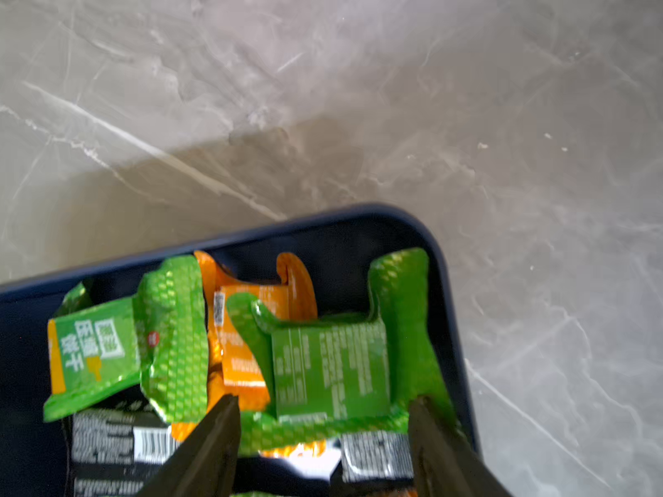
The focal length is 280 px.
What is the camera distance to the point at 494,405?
140 mm

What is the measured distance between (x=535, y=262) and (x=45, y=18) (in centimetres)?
28.0

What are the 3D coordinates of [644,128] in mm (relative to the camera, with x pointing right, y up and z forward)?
(142, 51, 136)

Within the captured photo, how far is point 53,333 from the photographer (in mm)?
114

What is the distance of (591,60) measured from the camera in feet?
0.448

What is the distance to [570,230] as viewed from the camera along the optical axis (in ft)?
0.453

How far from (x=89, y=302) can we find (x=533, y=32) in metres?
0.246

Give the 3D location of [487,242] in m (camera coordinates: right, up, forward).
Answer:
(0.074, 0.002, 0.139)

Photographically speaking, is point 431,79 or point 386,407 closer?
point 386,407

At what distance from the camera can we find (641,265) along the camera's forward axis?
0.137 meters

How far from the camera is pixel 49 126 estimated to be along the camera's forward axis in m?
0.144

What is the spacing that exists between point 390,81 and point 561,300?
12.7 cm

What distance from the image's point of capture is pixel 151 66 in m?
0.142

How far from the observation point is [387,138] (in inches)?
5.49

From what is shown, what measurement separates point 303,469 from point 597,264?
16.5 centimetres

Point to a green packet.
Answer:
(330,370)
